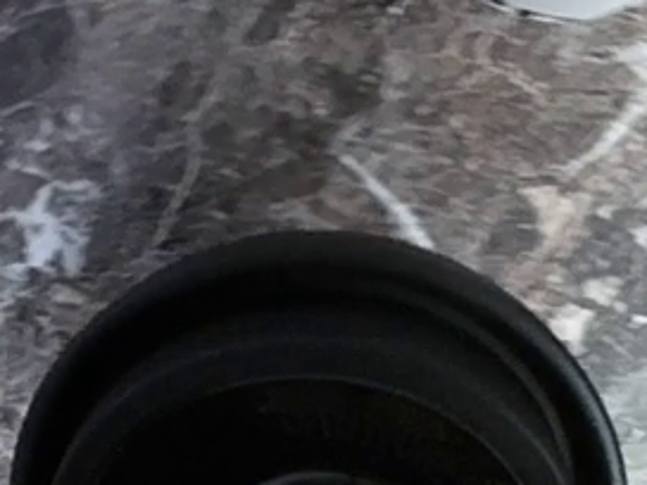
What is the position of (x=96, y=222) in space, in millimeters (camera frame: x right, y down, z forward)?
(-69, -5, 243)

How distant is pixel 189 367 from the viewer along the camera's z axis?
0.312ft

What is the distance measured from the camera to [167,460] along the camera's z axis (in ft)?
0.320

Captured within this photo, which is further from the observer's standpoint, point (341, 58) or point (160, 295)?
point (341, 58)

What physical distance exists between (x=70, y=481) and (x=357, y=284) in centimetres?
4.5

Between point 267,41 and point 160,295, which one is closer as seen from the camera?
point 160,295

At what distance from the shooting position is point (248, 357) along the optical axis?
9.5 centimetres

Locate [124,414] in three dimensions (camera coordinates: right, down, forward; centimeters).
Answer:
(-2.4, 2.1, 9.6)

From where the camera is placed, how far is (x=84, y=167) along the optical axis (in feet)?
0.794

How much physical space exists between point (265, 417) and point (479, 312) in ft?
0.099

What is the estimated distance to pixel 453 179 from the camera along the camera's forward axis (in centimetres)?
23.2

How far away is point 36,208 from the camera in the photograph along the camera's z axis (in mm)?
245

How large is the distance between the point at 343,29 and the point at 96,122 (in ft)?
0.263

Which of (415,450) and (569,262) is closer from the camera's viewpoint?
(415,450)

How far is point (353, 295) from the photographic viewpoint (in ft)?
0.337

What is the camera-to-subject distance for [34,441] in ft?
0.343

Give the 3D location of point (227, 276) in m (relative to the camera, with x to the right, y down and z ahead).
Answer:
(-0.012, 0.004, 0.103)

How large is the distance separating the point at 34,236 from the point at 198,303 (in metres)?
0.161

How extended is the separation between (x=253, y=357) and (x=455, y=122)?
151 mm

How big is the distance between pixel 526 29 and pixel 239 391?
6.57 inches

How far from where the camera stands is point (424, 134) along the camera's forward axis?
23.2 cm
